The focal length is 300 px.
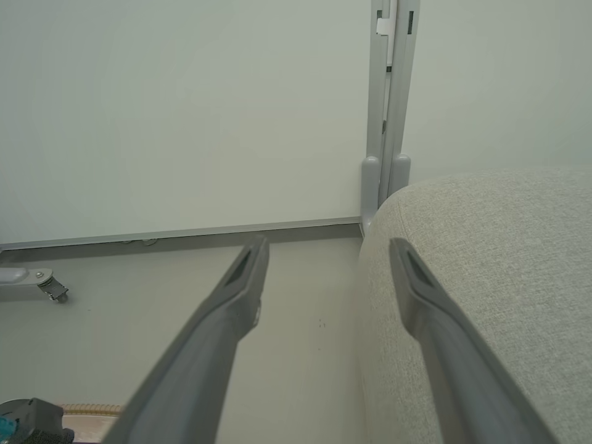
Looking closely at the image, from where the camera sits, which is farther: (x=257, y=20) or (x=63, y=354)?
(x=63, y=354)

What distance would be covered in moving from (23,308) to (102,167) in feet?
1.263

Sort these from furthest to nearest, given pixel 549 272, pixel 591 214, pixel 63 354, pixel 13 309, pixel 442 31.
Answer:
1. pixel 13 309
2. pixel 63 354
3. pixel 442 31
4. pixel 591 214
5. pixel 549 272

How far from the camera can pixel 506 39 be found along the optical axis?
19.91 inches

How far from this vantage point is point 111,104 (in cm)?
58.7

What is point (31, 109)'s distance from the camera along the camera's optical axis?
23.26 inches

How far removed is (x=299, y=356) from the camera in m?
0.545

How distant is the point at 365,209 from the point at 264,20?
0.431 m

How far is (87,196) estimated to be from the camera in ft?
2.309

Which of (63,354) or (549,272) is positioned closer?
(549,272)

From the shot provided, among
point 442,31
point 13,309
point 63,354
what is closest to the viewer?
point 442,31

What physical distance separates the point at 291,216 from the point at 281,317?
0.240 m

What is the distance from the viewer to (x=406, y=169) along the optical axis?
2.132 feet

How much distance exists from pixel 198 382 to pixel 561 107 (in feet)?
2.646

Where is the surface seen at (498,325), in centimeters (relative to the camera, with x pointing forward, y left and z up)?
(19.0, -13.4, -6.9)

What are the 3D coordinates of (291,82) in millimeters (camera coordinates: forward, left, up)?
(564, 8, 259)

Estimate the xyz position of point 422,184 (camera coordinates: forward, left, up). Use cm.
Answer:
(36.0, -15.5, 4.6)

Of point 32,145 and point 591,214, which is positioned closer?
point 591,214

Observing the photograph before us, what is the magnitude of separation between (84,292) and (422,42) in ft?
2.937

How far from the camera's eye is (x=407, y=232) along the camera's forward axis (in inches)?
11.82

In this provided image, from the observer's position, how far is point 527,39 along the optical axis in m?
0.504

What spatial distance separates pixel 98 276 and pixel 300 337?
54.0 cm

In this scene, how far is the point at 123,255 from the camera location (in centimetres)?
82.5
